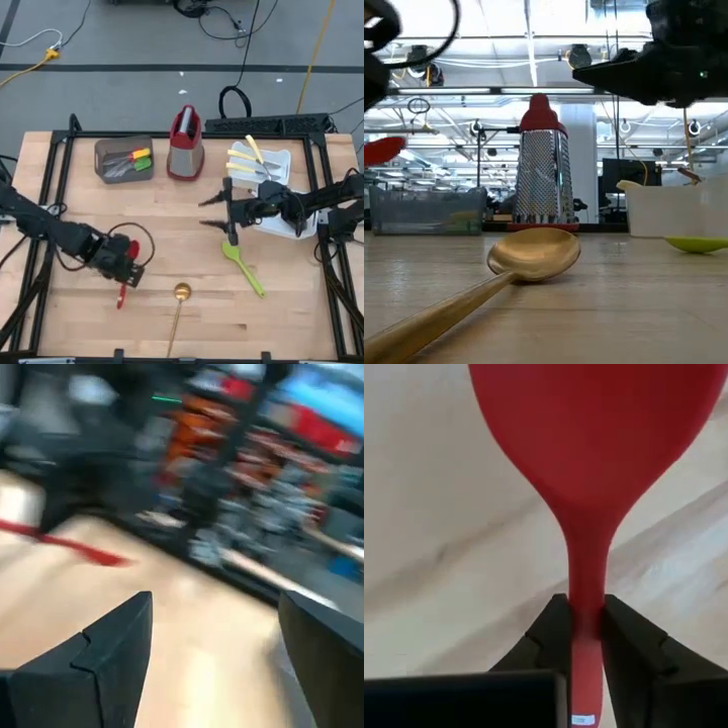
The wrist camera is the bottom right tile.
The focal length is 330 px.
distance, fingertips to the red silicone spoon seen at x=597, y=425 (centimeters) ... 5.8
